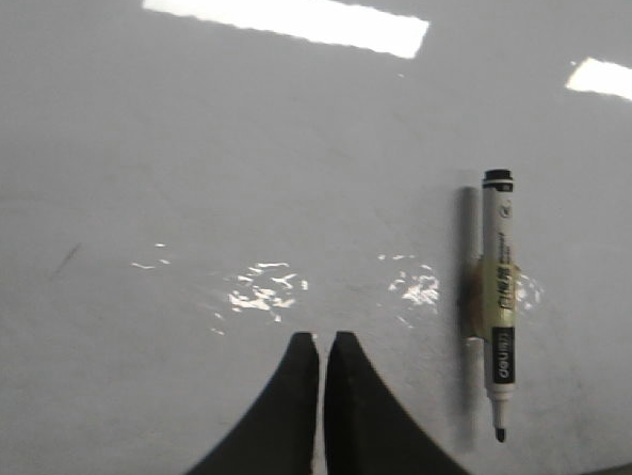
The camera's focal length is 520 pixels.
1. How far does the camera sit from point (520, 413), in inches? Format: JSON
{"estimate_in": 11.8}
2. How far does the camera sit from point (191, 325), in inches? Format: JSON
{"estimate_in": 9.3}
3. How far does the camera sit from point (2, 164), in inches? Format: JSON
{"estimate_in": 8.3}
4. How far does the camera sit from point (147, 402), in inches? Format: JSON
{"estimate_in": 9.0}
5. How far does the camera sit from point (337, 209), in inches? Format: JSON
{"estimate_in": 10.2}
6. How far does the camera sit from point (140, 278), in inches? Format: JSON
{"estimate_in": 9.0}
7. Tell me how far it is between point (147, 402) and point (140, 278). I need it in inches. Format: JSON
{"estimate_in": 2.1}
